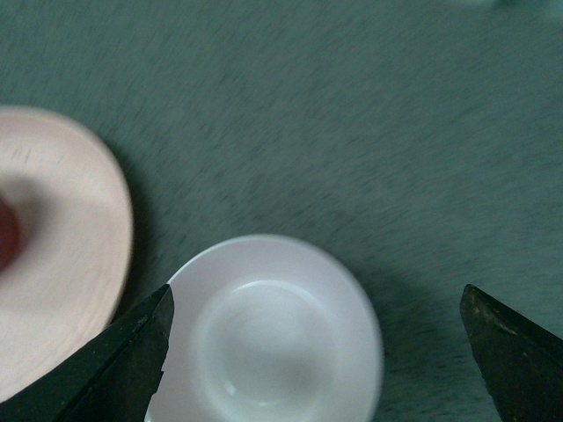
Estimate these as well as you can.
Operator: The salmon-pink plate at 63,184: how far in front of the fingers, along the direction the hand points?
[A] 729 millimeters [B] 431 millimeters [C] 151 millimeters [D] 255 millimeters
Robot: C
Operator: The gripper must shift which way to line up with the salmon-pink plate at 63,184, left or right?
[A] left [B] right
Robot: A
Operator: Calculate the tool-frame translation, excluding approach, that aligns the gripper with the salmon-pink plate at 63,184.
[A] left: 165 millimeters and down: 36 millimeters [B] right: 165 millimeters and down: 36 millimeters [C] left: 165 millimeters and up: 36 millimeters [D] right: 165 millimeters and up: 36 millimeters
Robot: A
